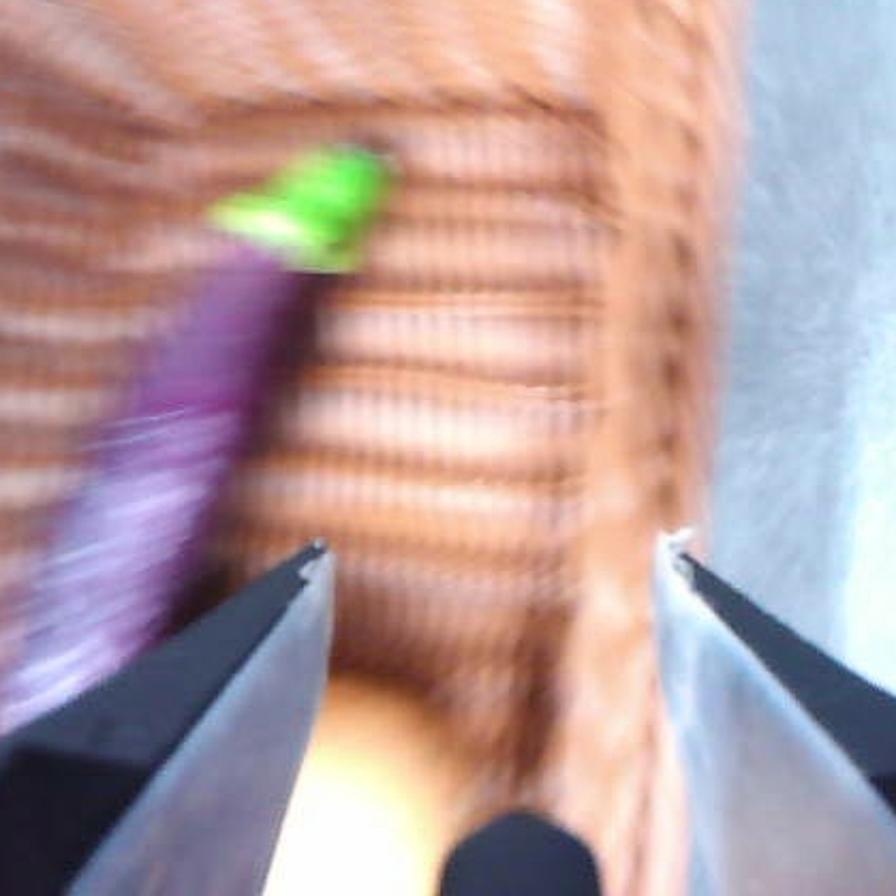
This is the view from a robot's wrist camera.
For the eggplant to be kept by the crop, which half of the frame should be trimmed off, right or left? Right
Would the eggplant survive a crop that discards everything to the left of the gripper? No
